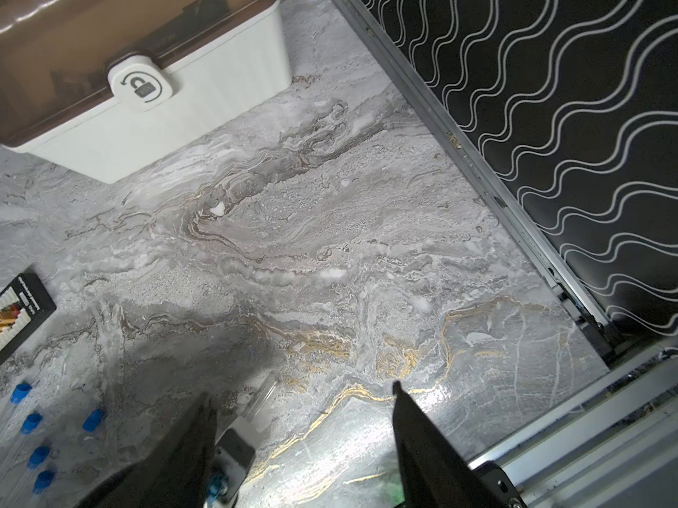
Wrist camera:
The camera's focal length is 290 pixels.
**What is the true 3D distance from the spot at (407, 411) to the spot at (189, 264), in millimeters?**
360

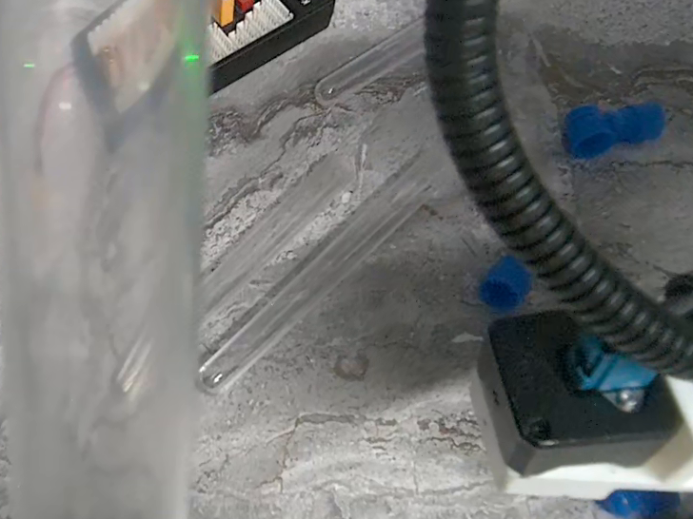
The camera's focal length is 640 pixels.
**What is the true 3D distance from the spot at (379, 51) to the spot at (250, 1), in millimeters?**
72

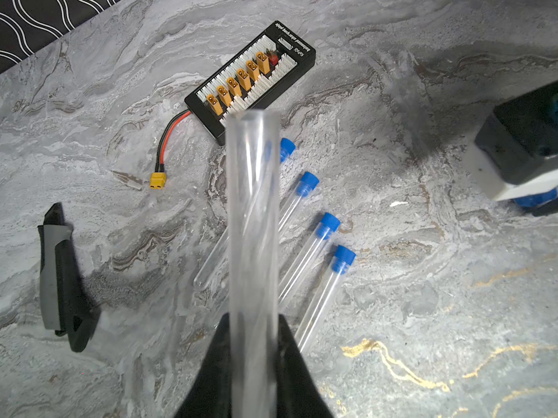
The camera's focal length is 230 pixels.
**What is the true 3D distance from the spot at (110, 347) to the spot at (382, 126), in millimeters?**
328

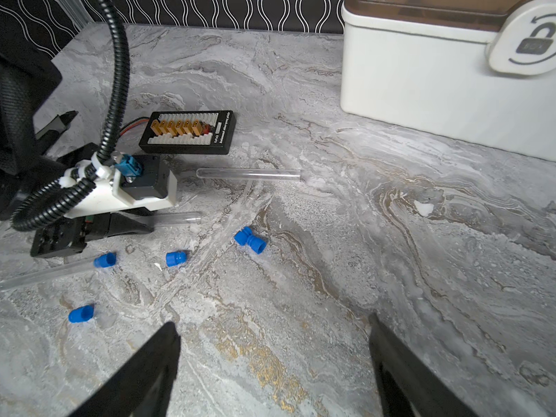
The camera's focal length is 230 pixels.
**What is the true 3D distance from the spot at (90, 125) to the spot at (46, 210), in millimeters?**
328

